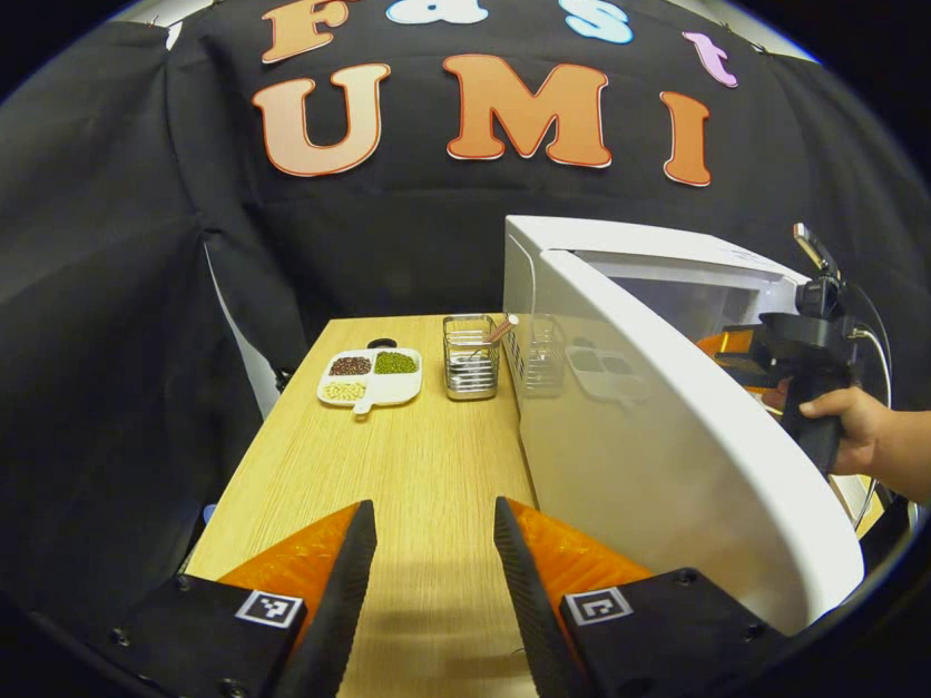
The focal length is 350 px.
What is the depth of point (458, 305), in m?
0.86
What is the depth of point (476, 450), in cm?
41.1
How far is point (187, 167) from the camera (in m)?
0.58
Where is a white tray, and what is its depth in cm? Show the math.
Position in the image: (390, 390)
Opposite edges: (317, 386), (421, 377)
Size in the image = sqrt((421 - 317)**2 + (386 - 377)**2) = 104 px
True size ~ 16.1 cm
Distance from the camera = focal length * true size / size in the image = 350 * 16.1 / 104 = 54.2 cm
